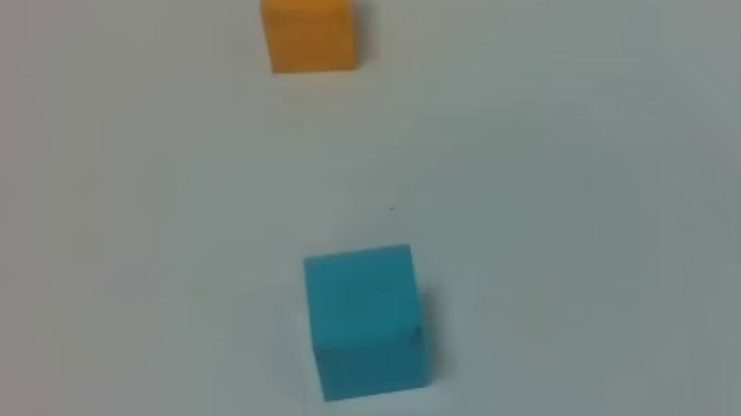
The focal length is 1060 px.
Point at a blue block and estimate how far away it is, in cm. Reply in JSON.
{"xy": [364, 299], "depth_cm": 36.4}
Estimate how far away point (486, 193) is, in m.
0.459
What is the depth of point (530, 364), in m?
0.405
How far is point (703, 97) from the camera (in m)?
0.497
